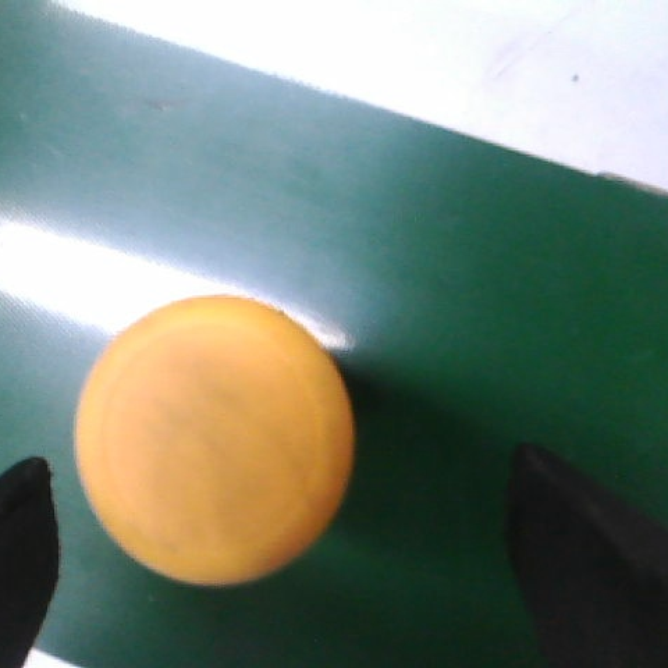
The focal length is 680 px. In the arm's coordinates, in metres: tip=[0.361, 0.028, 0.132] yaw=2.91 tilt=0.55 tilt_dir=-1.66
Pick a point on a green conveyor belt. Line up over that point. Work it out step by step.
Green conveyor belt: at (491, 320)
Where the gripper would land: (290, 504)
Gap right in the picture ≈ 0.046 m
Gap up in the picture ≈ 0.037 m
Picture right, in the arm's axes = (cos(yaw), sin(yaw)) = (cos(2.91), sin(2.91)) = (-0.973, 0.230)
Picture up, in the arm's axes = (-sin(yaw), cos(yaw)) = (-0.230, -0.973)
Move = gap right × picture right + gap up × picture up = 0.046 × (-0.973, 0.230) + 0.037 × (-0.230, -0.973) = (-0.053, -0.025) m
Goal = tip + move = (0.361, 0.028) + (-0.053, -0.025) = (0.308, 0.003) m
Distance to move = √((-0.053)² + (-0.025)²) = 0.059 m
Lined up before the move (within 0.02 m)? 0.059 ≥ 0.02, so no
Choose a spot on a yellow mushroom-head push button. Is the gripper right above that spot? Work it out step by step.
Yellow mushroom-head push button: at (213, 439)
Where the gripper would land: (290, 504)
Gap right in the picture ≈ -0.011 m
Gap up in the picture ≈ 0.011 m
Picture right, in the arm's axes = (cos(yaw), sin(yaw)) = (cos(2.91), sin(2.91)) = (-0.973, 0.230)
Picture up, in the arm's axes = (-sin(yaw), cos(yaw)) = (-0.230, -0.973)
Move = gap right × picture right + gap up × picture up = -0.011 × (-0.973, 0.230) + 0.011 × (-0.230, -0.973) = (0.008, -0.013) m
Goal = tip + move = (0.361, 0.028) + (0.008, -0.013) = (0.369, 0.015) m
Distance to move = √(0.008² + (-0.013)²) = 0.015 m
Lined up (within 0.02 m)? 0.015 < 0.02, so yes
